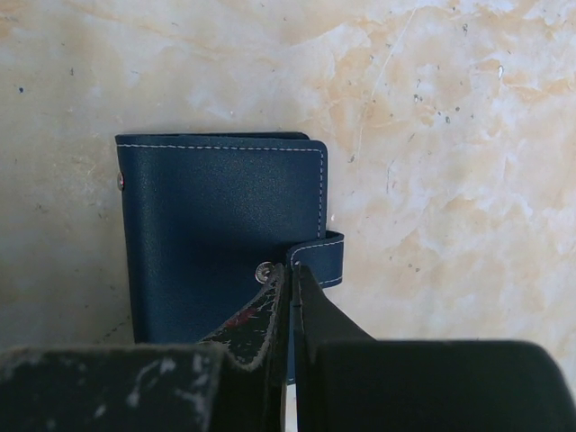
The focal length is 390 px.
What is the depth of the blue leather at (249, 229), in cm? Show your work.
True size ≈ 7.6 cm
Edge pixels: (126, 241), (325, 223)
Apparent size = √((325 − 126)² + (241 − 223)²) = 200 px
Distance = focal length × true size / apparent size = 390 × 7.6 / 200 = 14.8 cm
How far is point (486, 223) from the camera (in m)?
0.210
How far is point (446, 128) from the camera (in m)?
0.190
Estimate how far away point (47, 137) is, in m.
0.133
